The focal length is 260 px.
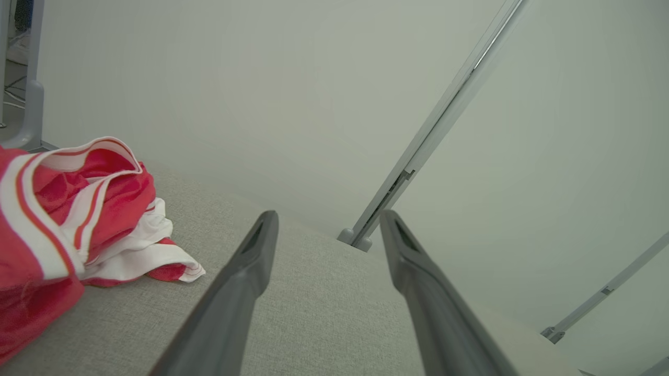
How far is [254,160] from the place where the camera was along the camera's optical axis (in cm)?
71.4

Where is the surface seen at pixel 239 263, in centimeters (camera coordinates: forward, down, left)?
(7.7, 2.0, 2.9)

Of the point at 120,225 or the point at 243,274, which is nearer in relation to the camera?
the point at 243,274

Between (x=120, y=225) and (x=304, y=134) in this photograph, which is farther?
(x=304, y=134)

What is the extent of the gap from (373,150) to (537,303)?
3.008 ft

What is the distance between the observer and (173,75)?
0.62 meters

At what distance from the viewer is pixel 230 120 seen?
667 millimetres

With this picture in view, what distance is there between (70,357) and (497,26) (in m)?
0.87

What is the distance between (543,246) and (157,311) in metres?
1.08

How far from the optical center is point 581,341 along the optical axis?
42.33 inches

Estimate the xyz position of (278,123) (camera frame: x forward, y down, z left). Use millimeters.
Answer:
(673, -200, 145)

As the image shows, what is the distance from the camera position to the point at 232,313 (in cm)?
6.5

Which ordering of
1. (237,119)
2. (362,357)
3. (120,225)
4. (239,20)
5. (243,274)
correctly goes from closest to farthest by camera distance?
(243,274), (120,225), (362,357), (239,20), (237,119)

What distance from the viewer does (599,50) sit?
60.0 centimetres

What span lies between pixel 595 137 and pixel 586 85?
15.8 centimetres

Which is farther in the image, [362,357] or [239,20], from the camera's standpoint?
[239,20]

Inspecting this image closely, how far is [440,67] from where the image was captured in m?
0.62

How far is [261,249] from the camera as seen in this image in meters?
0.08

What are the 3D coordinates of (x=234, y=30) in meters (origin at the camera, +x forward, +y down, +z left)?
(0.580, -0.392, 0.230)

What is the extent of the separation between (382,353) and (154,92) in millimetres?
760

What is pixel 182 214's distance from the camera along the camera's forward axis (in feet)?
1.04

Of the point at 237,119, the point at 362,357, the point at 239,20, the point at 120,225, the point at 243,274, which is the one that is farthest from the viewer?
the point at 237,119

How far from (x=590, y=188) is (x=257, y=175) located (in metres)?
1.02
